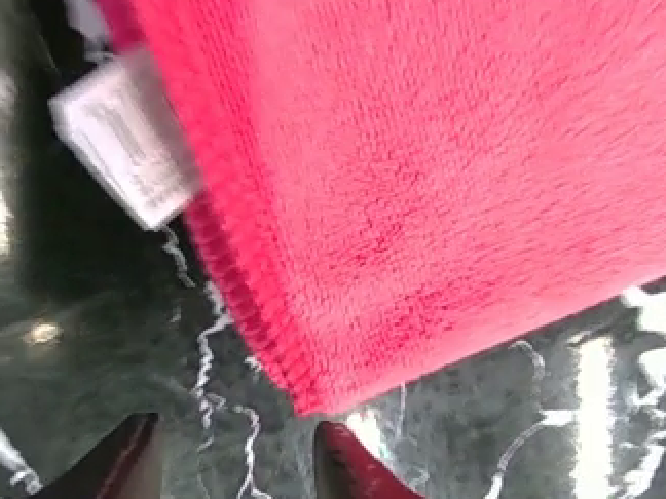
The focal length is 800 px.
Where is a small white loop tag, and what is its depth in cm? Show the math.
Location: (114, 116)
Endpoints: (95, 71), (157, 226)
Size in pixels = √((157 − 95)² + (226 − 71)²) = 167 px
Physical size ≈ 2.6 cm
Distance from the camera = focal length × physical size ÷ size in pixels = 800 × 2.6 ÷ 167 = 12.5 cm
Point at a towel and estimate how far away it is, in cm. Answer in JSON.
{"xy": [488, 83], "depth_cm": 13.1}
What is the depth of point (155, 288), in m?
0.160
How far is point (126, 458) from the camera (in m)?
0.118
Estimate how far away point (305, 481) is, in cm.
19.4
